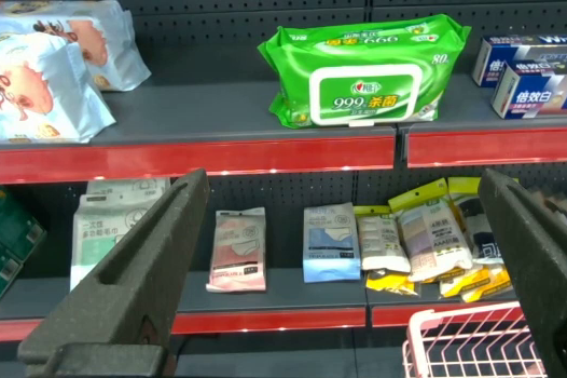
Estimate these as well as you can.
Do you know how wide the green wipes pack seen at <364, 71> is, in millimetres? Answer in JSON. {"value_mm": 103}
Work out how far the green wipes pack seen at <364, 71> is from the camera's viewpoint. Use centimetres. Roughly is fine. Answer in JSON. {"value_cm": 34}
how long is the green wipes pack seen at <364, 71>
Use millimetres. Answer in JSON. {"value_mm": 169}
